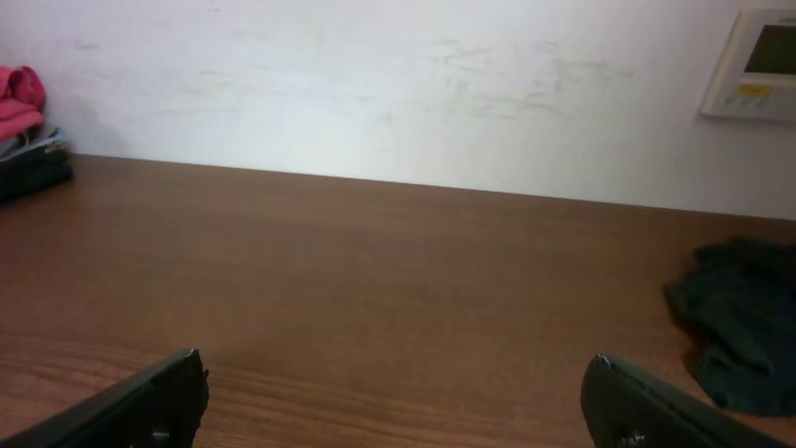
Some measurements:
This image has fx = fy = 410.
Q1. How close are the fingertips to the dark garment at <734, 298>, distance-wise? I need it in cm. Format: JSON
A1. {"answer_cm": 40.8}

